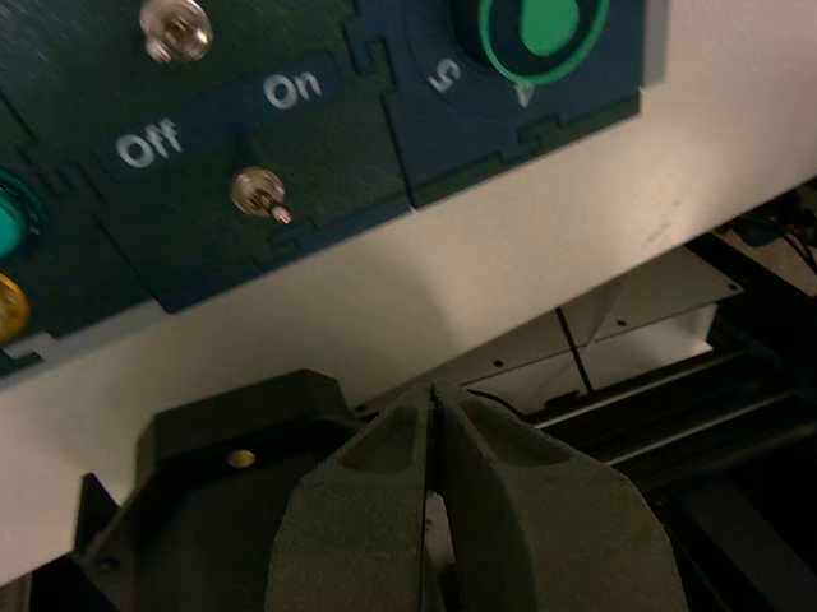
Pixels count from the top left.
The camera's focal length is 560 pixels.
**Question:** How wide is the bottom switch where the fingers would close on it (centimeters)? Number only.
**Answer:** 1.8

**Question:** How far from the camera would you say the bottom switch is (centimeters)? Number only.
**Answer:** 18.6

